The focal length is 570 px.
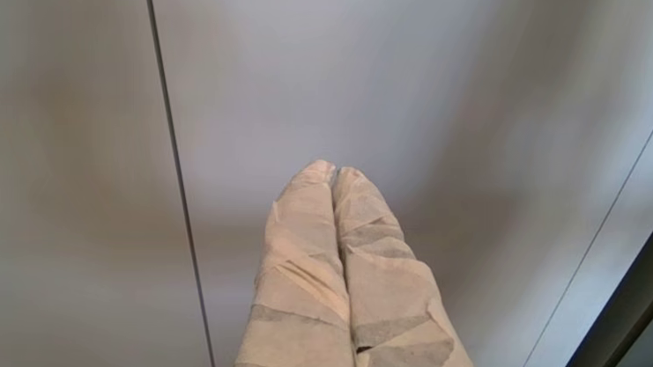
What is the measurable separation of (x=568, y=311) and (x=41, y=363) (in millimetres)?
710

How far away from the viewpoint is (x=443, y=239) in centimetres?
65.1

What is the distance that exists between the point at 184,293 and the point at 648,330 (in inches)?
22.99

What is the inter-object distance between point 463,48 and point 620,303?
1.612 ft

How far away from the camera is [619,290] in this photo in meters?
0.79

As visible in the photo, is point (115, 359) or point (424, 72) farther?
point (115, 359)

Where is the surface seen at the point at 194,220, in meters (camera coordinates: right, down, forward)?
(-0.139, 0.039, 0.586)

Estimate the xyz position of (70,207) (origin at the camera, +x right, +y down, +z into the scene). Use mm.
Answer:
(-256, 23, 549)

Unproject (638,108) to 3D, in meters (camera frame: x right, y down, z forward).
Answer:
(0.286, -0.068, 0.557)

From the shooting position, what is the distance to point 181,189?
1.819ft

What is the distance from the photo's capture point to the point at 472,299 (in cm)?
73.9

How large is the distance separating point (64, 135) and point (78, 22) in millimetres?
113

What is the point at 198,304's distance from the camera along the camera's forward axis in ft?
2.24

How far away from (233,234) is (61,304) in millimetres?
238

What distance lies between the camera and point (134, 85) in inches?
18.46

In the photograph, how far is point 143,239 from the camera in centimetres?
59.4

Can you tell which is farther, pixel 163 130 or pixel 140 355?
pixel 140 355

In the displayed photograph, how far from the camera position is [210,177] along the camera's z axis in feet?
1.79

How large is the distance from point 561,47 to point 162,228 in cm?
40.9

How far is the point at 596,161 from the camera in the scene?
59.6cm

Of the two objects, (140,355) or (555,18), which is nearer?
(555,18)
